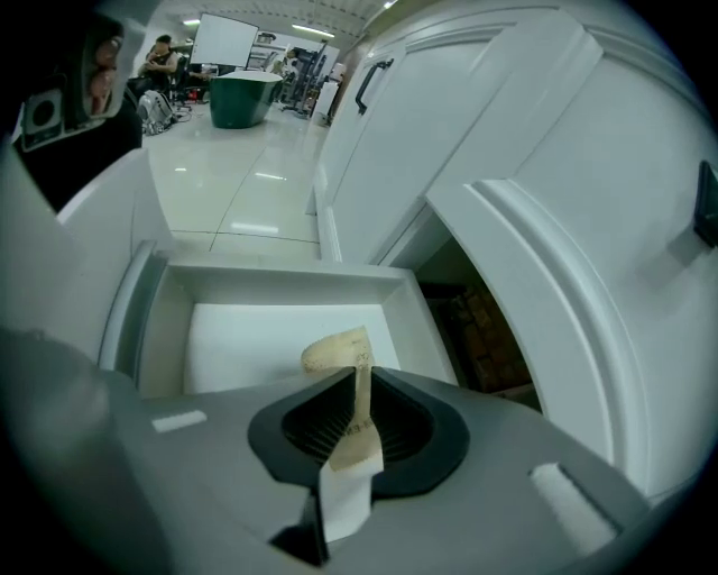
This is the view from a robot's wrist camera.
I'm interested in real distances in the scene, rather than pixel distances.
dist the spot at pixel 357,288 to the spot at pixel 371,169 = 6.7 in
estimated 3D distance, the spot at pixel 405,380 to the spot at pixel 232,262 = 5.5 in
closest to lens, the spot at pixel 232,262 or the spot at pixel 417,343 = the spot at pixel 232,262
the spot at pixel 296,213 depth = 26.9 in
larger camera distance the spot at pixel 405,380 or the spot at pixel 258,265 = the spot at pixel 258,265
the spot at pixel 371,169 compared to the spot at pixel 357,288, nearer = the spot at pixel 357,288
